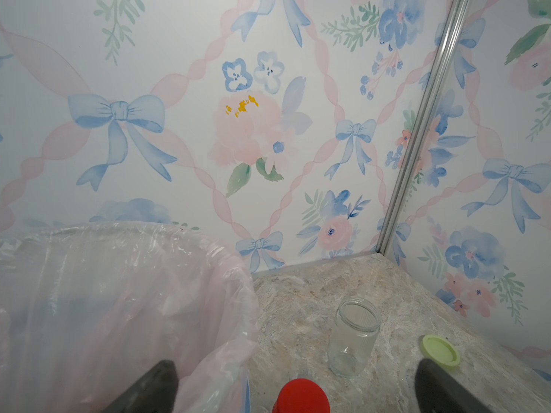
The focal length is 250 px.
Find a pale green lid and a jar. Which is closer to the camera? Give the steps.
Pale green lid: pixel (437, 348), depth ≈ 56.4 cm
Jar: pixel (357, 318), depth ≈ 44.8 cm
Depths: 44.8 < 56.4
Closer: jar
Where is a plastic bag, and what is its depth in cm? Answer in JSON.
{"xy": [69, 306], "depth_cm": 26.3}
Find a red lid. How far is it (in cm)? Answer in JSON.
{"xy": [300, 410], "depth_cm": 29.1}
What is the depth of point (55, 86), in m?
0.40
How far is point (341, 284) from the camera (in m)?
0.72
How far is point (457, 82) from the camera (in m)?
0.71
